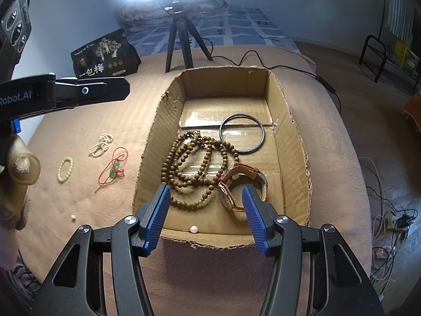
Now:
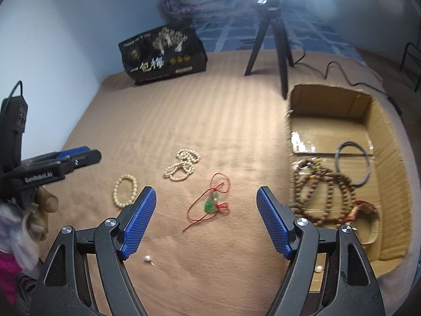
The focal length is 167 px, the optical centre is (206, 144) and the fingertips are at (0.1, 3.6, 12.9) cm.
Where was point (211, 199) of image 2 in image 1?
[113, 167]
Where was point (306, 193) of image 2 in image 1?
[181, 159]
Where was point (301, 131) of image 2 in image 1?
[191, 110]
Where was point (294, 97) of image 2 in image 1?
[185, 82]
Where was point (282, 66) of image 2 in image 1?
[187, 59]
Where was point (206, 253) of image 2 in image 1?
[107, 209]
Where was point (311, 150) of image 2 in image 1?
[197, 124]
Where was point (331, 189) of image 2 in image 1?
[207, 154]
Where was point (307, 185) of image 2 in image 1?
[185, 152]
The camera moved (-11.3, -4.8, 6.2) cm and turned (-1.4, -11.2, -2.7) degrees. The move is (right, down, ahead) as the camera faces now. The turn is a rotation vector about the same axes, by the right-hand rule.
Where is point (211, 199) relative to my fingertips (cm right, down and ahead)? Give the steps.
Same point in image 1: (113, 167)
Lens distortion: too large to triangulate
Depth ≈ 21.7 cm
Right of the camera ≈ 0.7 cm
Down from the camera ≈ 7.4 cm
From the fingertips = (right, down, depth) − fingertips = (0.7, 7.4, 21.7) − (0.1, 3.6, 12.9) = (0.6, 3.8, 8.8) cm
Between the fingers? no
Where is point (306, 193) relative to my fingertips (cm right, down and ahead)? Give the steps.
Same point in image 1: (181, 159)
Lens distortion: too large to triangulate
Depth ≈ 17.9 cm
Right of the camera ≈ 12.8 cm
Down from the camera ≈ 6.3 cm
From the fingertips = (right, down, depth) − fingertips = (12.8, 6.3, 17.9) − (0.1, 3.6, 12.9) = (12.7, 2.7, 5.0) cm
Between the fingers? no
